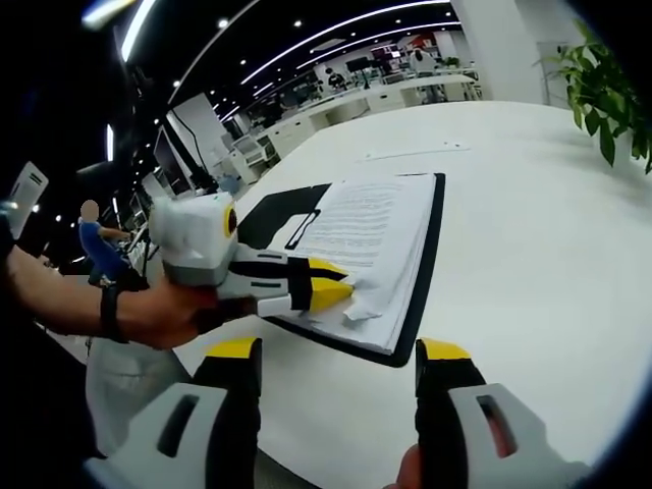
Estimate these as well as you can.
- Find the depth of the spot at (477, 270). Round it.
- 19 cm.
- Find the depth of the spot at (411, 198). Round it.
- 30 cm.
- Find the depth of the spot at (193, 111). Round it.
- 313 cm.
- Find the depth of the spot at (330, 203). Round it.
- 39 cm.
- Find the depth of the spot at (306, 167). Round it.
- 65 cm.
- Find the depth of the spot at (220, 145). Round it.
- 340 cm.
